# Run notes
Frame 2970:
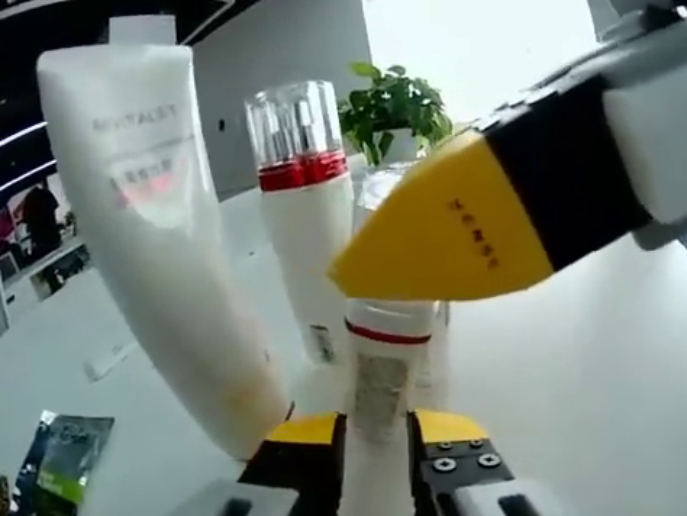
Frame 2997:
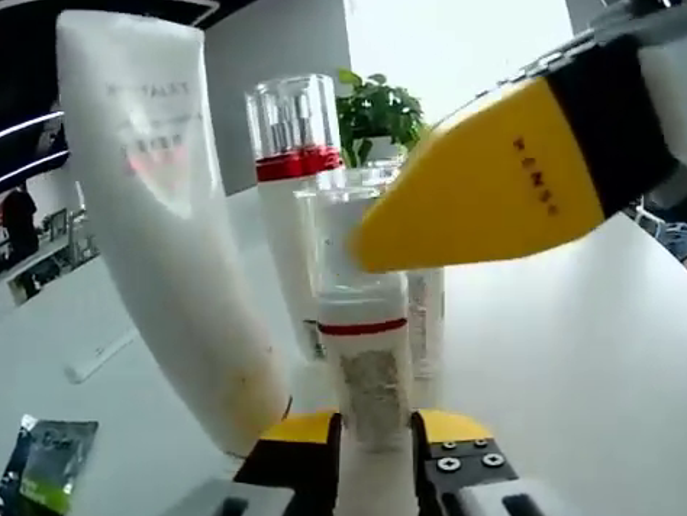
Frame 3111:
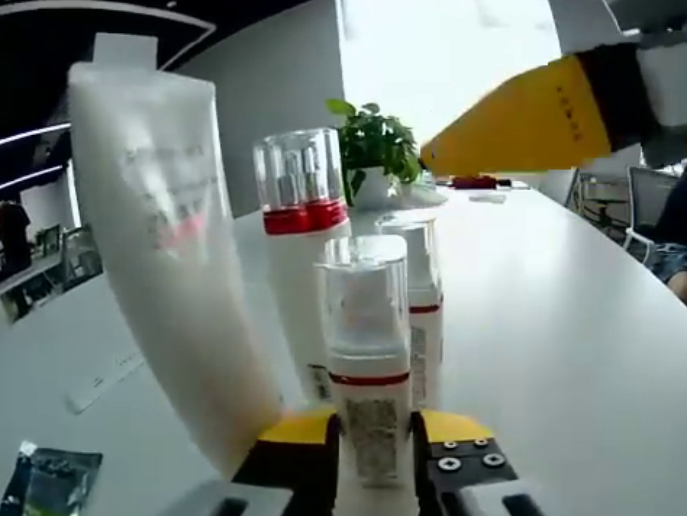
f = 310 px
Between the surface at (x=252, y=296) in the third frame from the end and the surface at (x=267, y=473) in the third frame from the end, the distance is 24.9 cm.
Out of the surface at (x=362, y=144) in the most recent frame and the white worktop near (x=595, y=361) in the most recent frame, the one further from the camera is the surface at (x=362, y=144) in the most recent frame.
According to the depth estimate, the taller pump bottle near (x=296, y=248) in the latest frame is 14.6 cm from the camera.
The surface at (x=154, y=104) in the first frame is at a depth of 7.2 cm.
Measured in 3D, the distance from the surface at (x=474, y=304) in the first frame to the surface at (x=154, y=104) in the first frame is 23.5 cm.
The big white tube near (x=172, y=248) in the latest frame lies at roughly 7.1 cm from the camera.
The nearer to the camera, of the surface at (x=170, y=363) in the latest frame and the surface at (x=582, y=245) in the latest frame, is the surface at (x=170, y=363) in the latest frame.
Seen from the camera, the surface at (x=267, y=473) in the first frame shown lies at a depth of 6.6 cm.
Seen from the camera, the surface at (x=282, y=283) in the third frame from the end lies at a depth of 31.9 cm.
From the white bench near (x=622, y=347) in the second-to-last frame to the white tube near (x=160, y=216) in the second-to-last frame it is 25.6 cm.
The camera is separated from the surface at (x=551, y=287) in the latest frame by 29.1 cm.
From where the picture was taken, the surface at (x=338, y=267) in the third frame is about 8.1 cm away.
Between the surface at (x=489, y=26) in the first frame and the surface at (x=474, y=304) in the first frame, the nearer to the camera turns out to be the surface at (x=474, y=304) in the first frame.
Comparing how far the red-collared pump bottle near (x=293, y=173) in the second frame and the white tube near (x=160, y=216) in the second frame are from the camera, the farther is the red-collared pump bottle.
